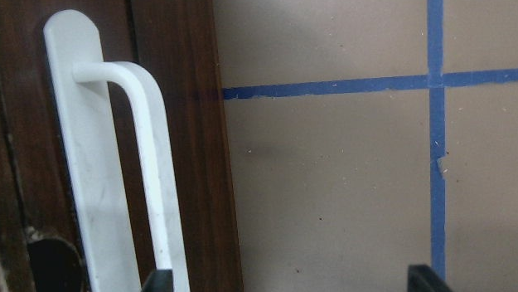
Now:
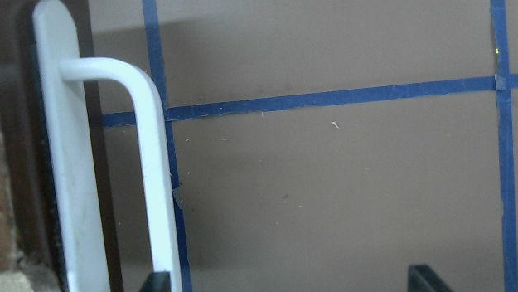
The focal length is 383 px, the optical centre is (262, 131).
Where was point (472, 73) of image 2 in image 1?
out of view
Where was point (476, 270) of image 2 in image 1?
out of view
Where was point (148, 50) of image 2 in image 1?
[428, 11]
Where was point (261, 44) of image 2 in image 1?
out of view
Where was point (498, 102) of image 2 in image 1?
out of view
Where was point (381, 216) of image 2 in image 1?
out of view
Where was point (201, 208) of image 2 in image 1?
[467, 180]
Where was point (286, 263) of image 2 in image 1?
out of view
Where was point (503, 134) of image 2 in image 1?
out of view
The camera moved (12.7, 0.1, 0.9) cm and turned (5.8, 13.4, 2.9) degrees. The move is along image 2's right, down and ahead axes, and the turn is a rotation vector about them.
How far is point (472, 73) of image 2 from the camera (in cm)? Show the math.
Match in image 1: out of view, so can't triangulate
Depth by eye: about 26.7 cm
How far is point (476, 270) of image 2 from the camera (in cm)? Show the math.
Match in image 1: out of view, so can't triangulate
Depth by eye: about 27.9 cm
